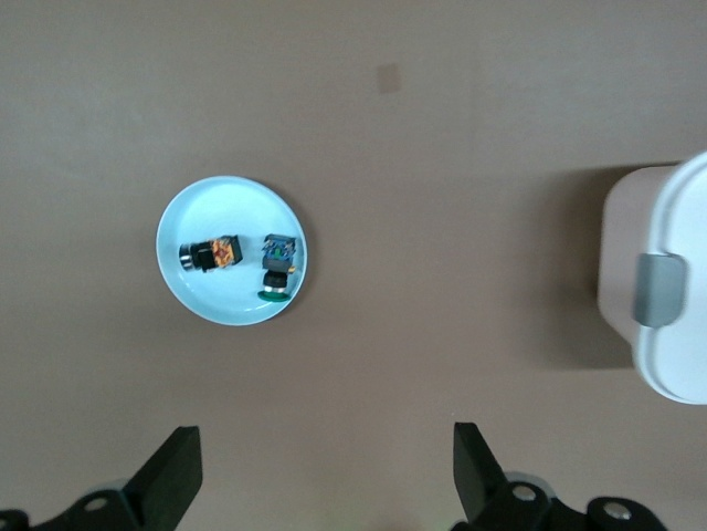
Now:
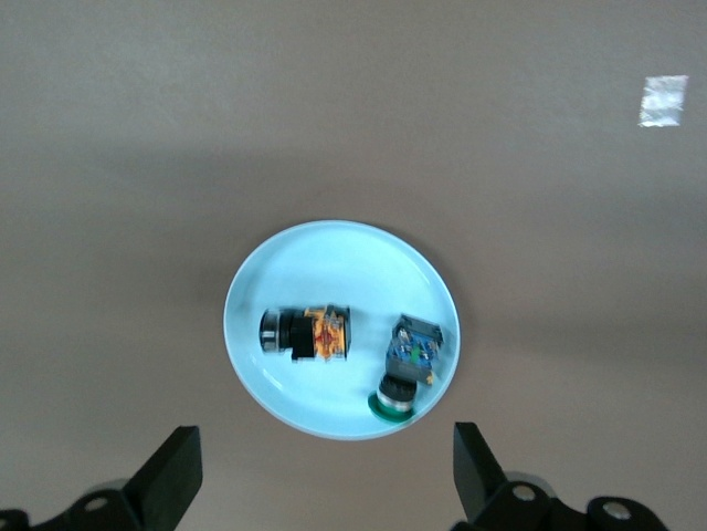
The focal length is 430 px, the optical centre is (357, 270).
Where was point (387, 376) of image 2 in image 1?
[266, 273]
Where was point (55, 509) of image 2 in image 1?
[60, 433]
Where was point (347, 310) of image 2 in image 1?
[235, 237]
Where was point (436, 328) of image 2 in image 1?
[292, 238]
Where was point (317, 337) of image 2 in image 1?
[215, 253]
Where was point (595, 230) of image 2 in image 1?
[372, 160]
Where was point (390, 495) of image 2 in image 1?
[292, 368]
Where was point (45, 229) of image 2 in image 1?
[32, 218]
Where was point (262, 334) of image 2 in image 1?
[181, 259]
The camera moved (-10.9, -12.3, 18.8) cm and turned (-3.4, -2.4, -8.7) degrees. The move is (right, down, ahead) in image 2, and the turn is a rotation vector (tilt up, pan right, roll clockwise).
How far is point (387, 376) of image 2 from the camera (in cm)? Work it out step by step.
Match in image 1: (266, 273)
Lens distortion: small
Corrected for the turn = (266, 273) rotated by (3.4, 2.4, 8.7) degrees = (287, 235)
Disparity in y = 235 - 376 = -141 px
Pixels from centre = 235 - 270 = -35 px
Depth = (focal length · move down - pixels from centre · move ahead) / disparity = (430 · (-12.3) - (-35) · 18.8) / (-141) = (-5289 - (-658)) / (-141) = -4631 / (-141) = 32.8 cm
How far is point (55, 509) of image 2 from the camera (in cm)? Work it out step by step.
Match in image 1: (60, 433)
Lens distortion: small
Corrected for the turn = (60, 433) rotated by (3.4, 2.4, 8.7) degrees = (72, 357)
Disparity in y = 357 - 509 = -152 px
Pixels from centre = 357 - 270 = 87 px
Depth = (focal length · move down - pixels from centre · move ahead) / disparity = (430 · (-12.3) - 87 · 18.8) / (-152) = (-5289 - 1635.6) / (-152) = -6924.6 / (-152) = 45.6 cm
